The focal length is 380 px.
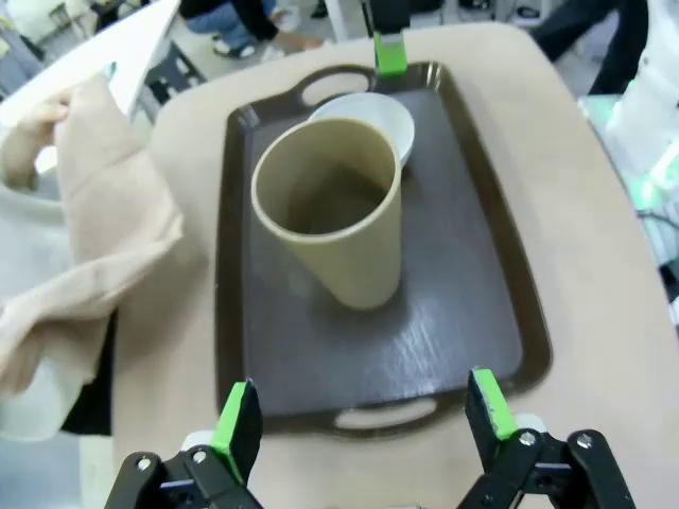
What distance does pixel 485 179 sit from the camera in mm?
363

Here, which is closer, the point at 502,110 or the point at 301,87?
the point at 502,110

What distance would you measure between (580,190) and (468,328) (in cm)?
20.2

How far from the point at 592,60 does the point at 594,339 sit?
1.979 m

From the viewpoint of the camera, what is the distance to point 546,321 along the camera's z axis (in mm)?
309

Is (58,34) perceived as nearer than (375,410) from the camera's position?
No

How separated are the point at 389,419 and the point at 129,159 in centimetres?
36.1

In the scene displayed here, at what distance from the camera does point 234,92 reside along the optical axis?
21.42 inches

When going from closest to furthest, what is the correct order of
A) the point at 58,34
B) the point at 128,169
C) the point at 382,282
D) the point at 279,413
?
the point at 382,282 < the point at 279,413 < the point at 128,169 < the point at 58,34

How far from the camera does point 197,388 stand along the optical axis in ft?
1.157

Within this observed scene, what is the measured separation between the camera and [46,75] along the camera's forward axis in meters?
0.911

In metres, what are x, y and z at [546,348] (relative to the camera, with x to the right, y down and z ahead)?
(0.169, 0.071, 0.278)

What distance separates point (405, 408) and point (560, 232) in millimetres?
228

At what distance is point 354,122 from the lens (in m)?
0.227

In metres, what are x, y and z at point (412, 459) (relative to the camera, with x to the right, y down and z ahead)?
(0.060, 0.164, 0.286)

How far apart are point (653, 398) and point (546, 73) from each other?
423mm

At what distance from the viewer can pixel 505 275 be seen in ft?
1.091

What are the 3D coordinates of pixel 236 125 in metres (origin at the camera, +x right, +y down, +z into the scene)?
(-0.135, -0.177, 0.473)

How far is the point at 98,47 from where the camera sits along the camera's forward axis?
0.849 meters

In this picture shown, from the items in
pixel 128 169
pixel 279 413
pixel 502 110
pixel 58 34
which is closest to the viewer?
pixel 279 413

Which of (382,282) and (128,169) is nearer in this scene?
(382,282)

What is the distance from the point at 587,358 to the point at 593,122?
47.3 cm

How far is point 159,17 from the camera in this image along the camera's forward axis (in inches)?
31.93
